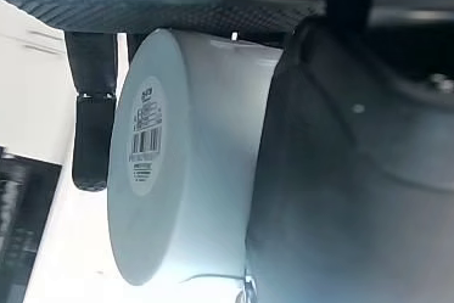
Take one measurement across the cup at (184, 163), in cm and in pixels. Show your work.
Physical size ≈ 5.3 cm
Opposite edges: (165, 282), (206, 35)
Size in the image = √((206 - 165)² + (282 - 35)²) = 250 px
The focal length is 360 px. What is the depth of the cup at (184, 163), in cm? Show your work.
Depth = focal length · physical size / size in the image = 360 · 5.3 / 250 = 7.6 cm
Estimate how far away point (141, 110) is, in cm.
9.2
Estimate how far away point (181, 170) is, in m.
0.07
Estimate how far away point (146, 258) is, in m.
0.08
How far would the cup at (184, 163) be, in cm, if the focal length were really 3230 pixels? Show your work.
Depth = focal length · physical size / size in the image = 3230 · 5.3 / 250 = 68.5 cm
